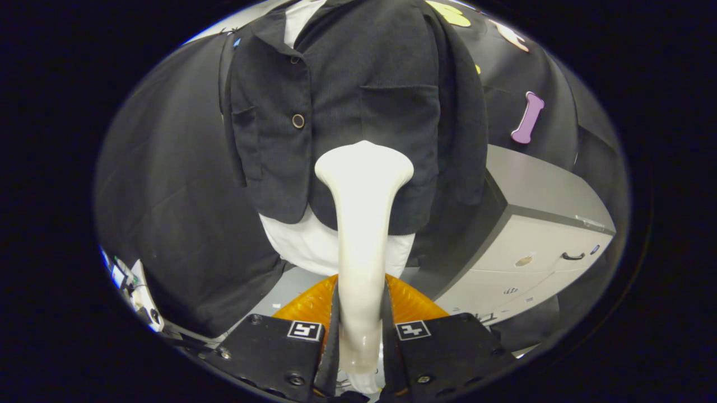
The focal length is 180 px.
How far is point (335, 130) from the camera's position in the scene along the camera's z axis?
0.208 metres

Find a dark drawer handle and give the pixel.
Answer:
[567,257]

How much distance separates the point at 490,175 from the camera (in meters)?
0.219

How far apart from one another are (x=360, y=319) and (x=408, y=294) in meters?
0.038

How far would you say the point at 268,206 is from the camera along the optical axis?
301mm

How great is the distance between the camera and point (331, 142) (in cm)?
21.8

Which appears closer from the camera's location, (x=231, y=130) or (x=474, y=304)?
(x=231, y=130)

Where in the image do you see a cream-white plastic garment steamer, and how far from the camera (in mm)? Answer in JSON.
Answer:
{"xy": [363, 224], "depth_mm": 132}

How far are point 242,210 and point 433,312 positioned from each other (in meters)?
1.095

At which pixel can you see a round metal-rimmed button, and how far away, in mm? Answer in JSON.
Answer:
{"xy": [298, 121], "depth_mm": 207}

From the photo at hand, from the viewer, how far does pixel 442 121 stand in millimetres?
200

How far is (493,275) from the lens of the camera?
26.0 centimetres

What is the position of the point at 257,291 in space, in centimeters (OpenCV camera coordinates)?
(-79.3, 75.7, 102.0)

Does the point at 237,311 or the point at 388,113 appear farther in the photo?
the point at 237,311

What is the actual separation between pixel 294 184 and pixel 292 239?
0.148 m

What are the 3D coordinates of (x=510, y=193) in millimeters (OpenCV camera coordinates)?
(191, -15, 176)

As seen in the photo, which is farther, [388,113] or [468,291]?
[468,291]

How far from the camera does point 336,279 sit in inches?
5.15

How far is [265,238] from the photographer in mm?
1119

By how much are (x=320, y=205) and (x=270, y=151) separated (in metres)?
0.127

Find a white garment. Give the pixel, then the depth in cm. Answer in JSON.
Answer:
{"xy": [313, 246], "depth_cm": 32.7}

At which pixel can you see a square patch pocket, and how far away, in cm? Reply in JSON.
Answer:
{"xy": [400, 120], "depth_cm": 18.1}
